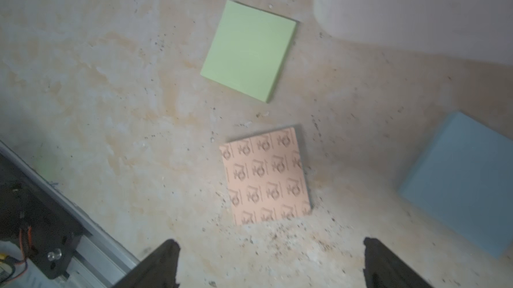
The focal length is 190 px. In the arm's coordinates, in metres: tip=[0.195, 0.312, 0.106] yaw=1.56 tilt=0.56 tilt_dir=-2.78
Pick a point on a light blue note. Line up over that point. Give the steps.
Light blue note: at (475, 185)
Spot straight below the gripper: (299, 194)
Gap right in the picture ≈ 0.134 m
Gap up in the picture ≈ 0.015 m
Picture right, in the arm's axes = (cos(yaw), sin(yaw)) = (cos(1.56), sin(1.56)) = (0.011, 1.000)
Picture up, in the arm's axes = (-sin(yaw), cos(yaw)) = (-1.000, 0.011)
Move = gap right * picture right + gap up * picture up = 0.134 * (0.011, 1.000) + 0.015 * (-1.000, 0.011) = (-0.014, 0.134) m
Target = tip + move = (0.195, 0.312) + (-0.014, 0.134) = (0.181, 0.446) m
Distance to move = sqrt((-0.014)^2 + 0.134^2) = 0.135 m
Lined up already (within 0.02 m)? 0.135 >= 0.02, so no
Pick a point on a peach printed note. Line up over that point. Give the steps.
Peach printed note: at (267, 176)
Spot straight below the gripper: (299, 194)
Gap right in the picture ≈ -0.031 m
Gap up in the picture ≈ 0.014 m
Picture right, in the arm's axes = (cos(yaw), sin(yaw)) = (cos(1.56), sin(1.56)) = (0.011, 1.000)
Picture up, in the arm's axes = (-sin(yaw), cos(yaw)) = (-1.000, 0.011)
Move = gap right * picture right + gap up * picture up = -0.031 * (0.011, 1.000) + 0.014 * (-1.000, 0.011) = (-0.014, -0.031) m
Target = tip + move = (0.195, 0.312) + (-0.014, -0.031) = (0.181, 0.281) m
Distance to move = sqrt((-0.014)^2 + (-0.031)^2) = 0.034 m
Lined up already (within 0.02 m)? 0.034 >= 0.02, so no
